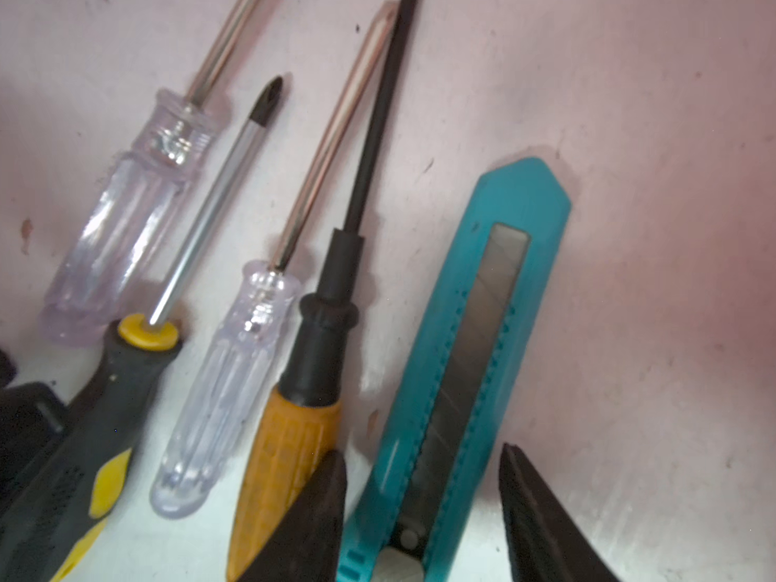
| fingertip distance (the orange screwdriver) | 0.033 m |
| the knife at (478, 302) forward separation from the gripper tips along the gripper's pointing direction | 0.015 m |
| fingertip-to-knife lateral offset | 0.017 m right |
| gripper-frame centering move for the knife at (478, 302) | 0.017 m right and 0.039 m up |
